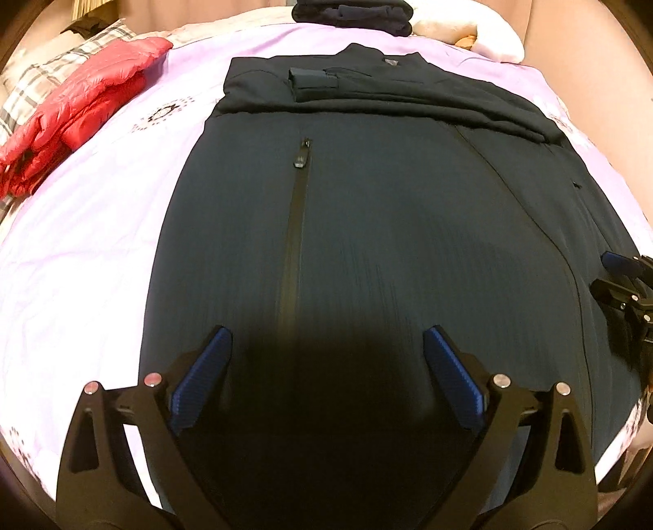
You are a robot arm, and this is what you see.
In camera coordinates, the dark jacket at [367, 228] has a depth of one hundred forty-two millimetres.
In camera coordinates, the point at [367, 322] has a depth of one hundred fourteen millimetres.
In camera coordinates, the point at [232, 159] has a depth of one hundred eighty-four millimetres.
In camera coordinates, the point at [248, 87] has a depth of two hundred fifty-two millimetres.
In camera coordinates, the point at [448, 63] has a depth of four hundred eighty-one millimetres.
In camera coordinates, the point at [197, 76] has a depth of four hundred five millimetres.
